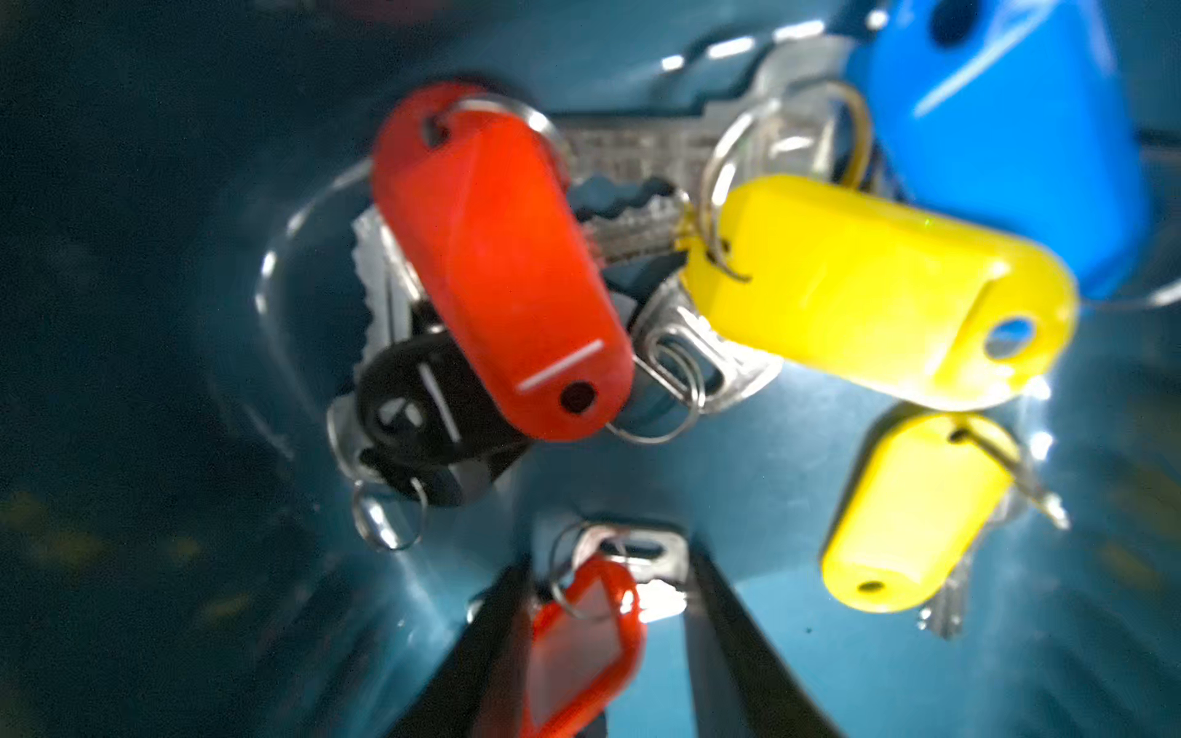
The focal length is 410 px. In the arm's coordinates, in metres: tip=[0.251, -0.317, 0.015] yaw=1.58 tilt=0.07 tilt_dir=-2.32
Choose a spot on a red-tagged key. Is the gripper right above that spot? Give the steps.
Red-tagged key: at (588, 645)
Spot straight below the gripper: (599, 589)
Offset right in the image ~ -0.001 m
Offset up in the image ~ 0.003 m
Image right, in the arm's axes = (cos(yaw), sin(yaw)) = (cos(1.58), sin(1.58)) = (-0.009, 1.000)
Image up, in the arm's axes = (-sin(yaw), cos(yaw)) = (-1.000, -0.009)
Move = offset right * image right + offset up * image up = -0.001 * (-0.009, 1.000) + 0.003 * (-1.000, -0.009) = (-0.003, -0.001) m
New position = tip + move = (0.251, -0.317) + (-0.003, -0.001) = (0.248, -0.318) m
Length of the move = sqrt((-0.003)**2 + (-0.001)**2) = 0.003 m
Lined up (within 0.02 m)? 0.003 < 0.02, so yes
